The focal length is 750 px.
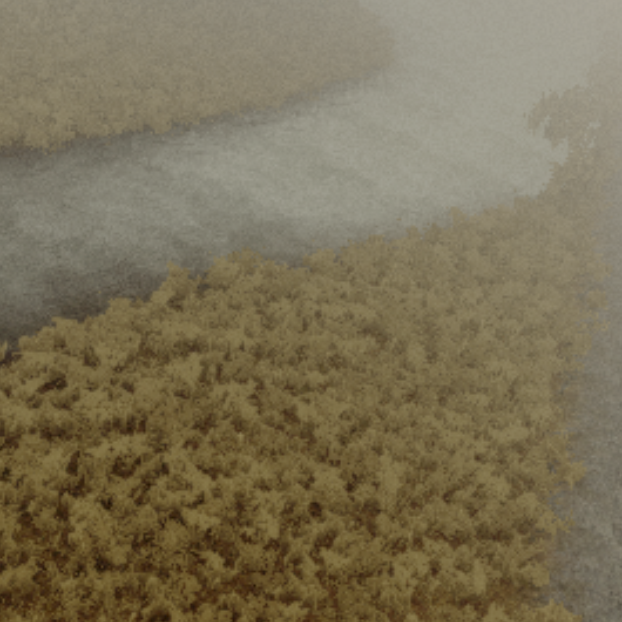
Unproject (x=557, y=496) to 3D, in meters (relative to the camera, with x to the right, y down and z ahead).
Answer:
(4.62, 3.39, 13.98)

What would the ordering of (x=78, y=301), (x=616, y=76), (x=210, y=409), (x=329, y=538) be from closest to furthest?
(x=329, y=538)
(x=210, y=409)
(x=78, y=301)
(x=616, y=76)

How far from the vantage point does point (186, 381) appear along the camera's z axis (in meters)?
13.7

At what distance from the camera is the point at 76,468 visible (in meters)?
12.2

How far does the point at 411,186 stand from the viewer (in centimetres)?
2468

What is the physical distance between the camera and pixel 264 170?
22.5 meters

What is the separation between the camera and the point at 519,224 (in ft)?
76.9

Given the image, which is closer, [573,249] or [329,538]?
[329,538]

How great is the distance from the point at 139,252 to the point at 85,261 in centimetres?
128

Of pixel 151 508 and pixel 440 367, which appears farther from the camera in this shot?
pixel 440 367

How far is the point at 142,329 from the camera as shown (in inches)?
586

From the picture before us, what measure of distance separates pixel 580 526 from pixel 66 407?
9104 mm

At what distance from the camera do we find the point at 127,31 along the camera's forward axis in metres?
27.8

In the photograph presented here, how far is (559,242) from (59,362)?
1618cm

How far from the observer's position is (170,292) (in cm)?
1541

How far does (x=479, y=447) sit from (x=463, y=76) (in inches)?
1120

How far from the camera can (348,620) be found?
1112cm

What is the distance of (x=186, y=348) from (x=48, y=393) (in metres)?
2.90

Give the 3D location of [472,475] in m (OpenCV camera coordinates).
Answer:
(3.09, 3.02, 14.22)

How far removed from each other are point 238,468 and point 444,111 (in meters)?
23.9

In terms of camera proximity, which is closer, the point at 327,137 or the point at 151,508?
the point at 151,508

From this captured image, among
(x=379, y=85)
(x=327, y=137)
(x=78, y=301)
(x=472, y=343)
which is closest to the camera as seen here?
(x=78, y=301)
